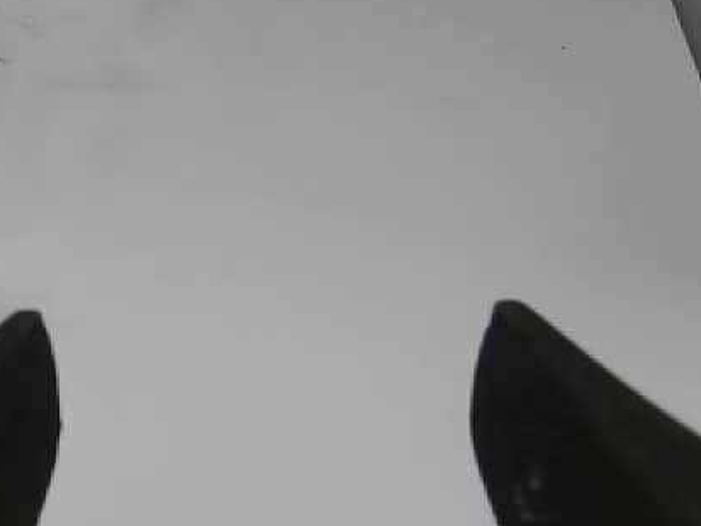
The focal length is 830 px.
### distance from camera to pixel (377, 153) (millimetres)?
Estimated at 432mm.

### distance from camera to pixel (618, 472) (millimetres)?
Estimated at 85mm.

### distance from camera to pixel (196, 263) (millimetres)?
Estimated at 373mm.

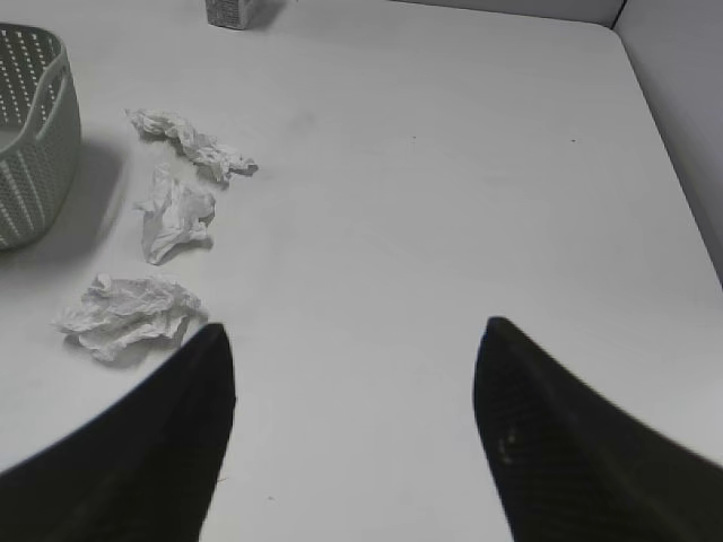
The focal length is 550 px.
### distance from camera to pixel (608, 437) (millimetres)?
Estimated at 76mm.

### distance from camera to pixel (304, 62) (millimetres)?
Estimated at 550mm.

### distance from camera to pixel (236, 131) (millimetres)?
Estimated at 478mm.

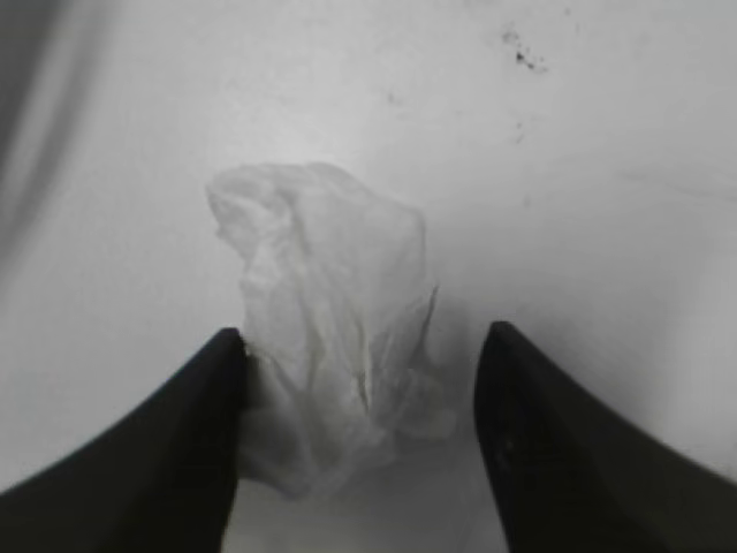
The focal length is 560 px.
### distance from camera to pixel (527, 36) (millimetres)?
Estimated at 127mm.

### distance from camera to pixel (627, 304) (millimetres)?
Estimated at 131mm.

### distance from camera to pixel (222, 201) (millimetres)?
Estimated at 129mm.

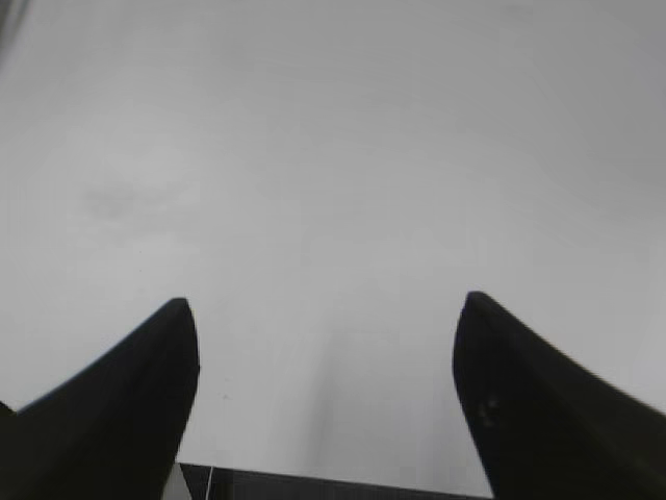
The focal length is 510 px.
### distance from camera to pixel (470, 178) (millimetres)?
Estimated at 315mm.

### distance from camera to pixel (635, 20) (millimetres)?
Estimated at 344mm.

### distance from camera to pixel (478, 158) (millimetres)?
Estimated at 317mm.

